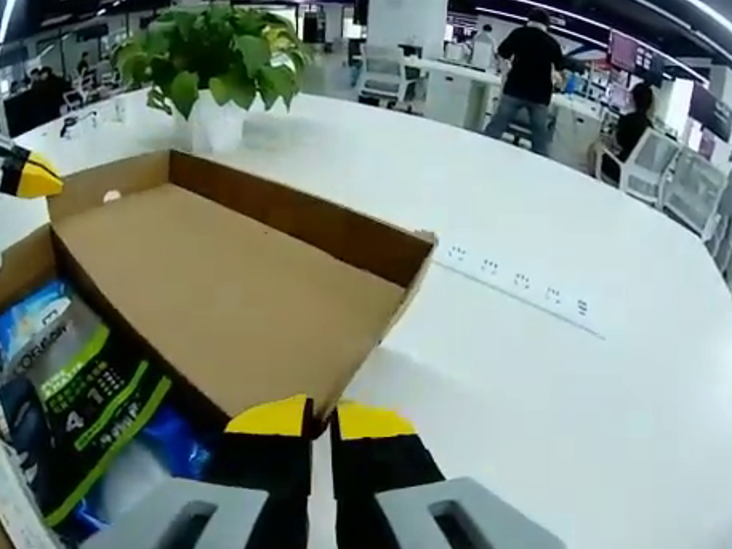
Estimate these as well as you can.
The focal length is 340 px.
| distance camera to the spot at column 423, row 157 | 24.4in. |
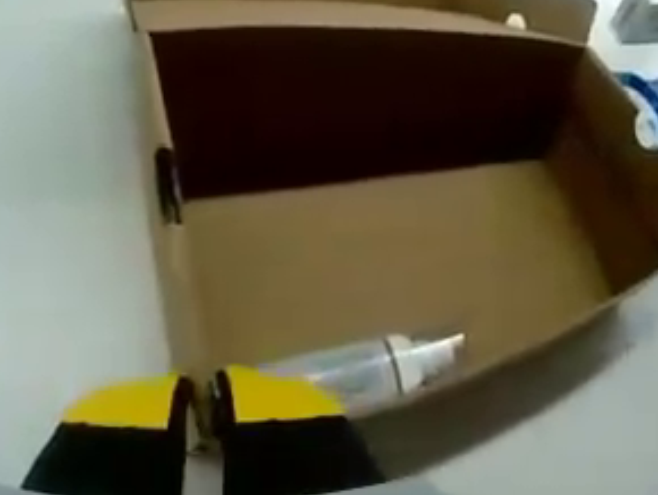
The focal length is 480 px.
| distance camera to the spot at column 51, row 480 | 2.5in. |
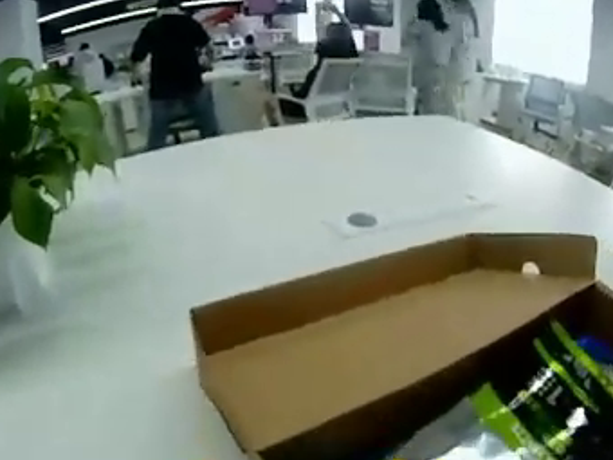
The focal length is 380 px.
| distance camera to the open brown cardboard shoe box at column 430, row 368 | 7.3in. |
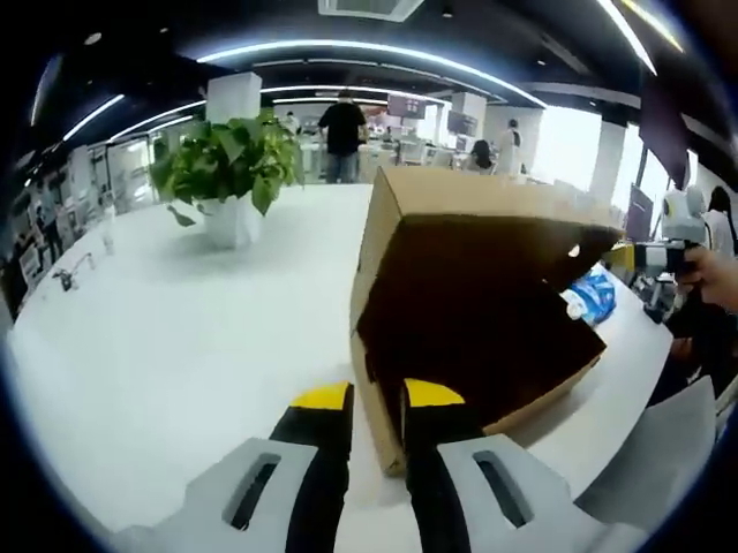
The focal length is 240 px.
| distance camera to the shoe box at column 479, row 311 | 12.1in. |
